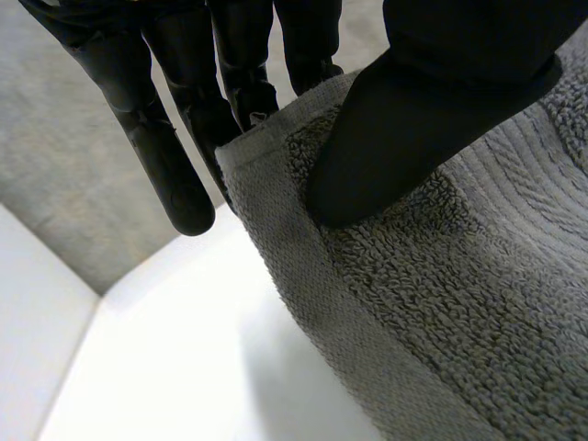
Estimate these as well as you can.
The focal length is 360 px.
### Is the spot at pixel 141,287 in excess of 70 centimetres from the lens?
No

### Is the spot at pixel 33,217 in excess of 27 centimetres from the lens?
Yes

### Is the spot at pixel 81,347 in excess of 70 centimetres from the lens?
No

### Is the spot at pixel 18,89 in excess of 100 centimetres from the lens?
No

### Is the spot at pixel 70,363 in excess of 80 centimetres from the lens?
No

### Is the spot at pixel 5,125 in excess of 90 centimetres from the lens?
No

